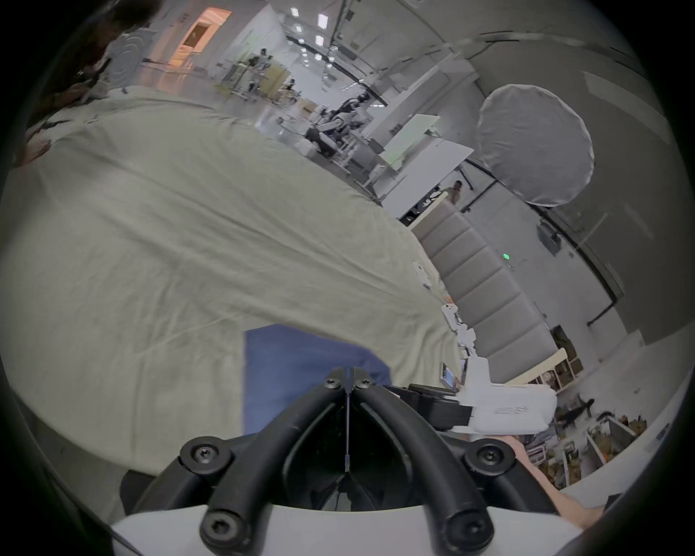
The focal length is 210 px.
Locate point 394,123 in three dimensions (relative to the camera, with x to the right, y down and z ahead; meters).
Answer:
(1.275, -4.287, 4.553)

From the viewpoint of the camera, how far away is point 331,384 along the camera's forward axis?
0.283 ft

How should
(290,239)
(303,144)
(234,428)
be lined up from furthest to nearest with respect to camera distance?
(303,144), (290,239), (234,428)

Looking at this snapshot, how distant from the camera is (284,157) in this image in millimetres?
697

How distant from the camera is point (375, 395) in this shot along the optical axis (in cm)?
7.8

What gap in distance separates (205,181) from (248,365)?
366 mm

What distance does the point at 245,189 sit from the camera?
40.1cm

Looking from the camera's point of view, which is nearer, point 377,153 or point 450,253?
point 450,253

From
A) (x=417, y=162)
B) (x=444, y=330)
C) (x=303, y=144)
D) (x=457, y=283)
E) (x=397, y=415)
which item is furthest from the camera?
(x=417, y=162)

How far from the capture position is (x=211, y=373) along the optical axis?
169mm

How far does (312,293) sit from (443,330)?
55.5 centimetres

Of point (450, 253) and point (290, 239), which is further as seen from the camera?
point (450, 253)

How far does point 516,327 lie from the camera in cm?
68.9

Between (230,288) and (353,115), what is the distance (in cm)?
428.7

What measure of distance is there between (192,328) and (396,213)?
10.667ft

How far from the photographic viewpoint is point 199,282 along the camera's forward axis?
0.219 m

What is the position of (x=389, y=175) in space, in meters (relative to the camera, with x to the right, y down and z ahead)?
(0.851, -2.131, 3.833)

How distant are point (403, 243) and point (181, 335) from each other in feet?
3.249

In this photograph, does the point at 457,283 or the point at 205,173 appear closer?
the point at 205,173

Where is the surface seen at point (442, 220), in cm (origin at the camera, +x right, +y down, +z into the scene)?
(59.6, -36.3, 117.4)

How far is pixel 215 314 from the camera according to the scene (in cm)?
21.1

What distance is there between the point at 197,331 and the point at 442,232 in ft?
4.155

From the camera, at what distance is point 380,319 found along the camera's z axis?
450 mm
